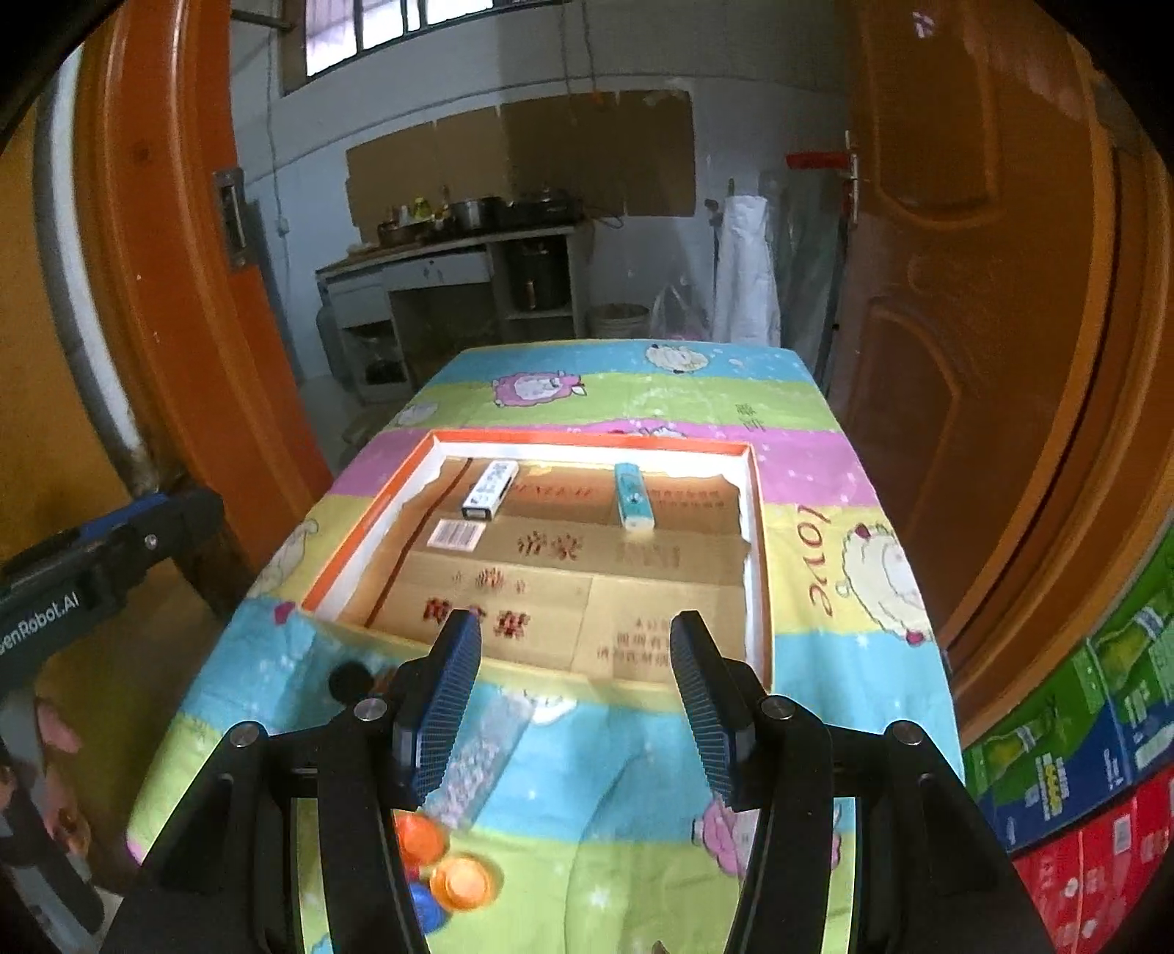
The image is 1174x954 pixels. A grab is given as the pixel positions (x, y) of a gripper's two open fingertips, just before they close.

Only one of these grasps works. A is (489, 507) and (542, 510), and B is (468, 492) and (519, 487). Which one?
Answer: B

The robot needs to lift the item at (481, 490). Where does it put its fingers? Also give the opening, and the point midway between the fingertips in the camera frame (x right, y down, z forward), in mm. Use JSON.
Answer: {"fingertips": [[453, 498], [525, 502]], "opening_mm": 65, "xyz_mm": [-75, -2, 372]}

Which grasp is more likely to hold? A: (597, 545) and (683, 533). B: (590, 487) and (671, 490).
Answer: B

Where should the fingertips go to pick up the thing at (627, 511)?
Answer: [[605, 497], [658, 492]]

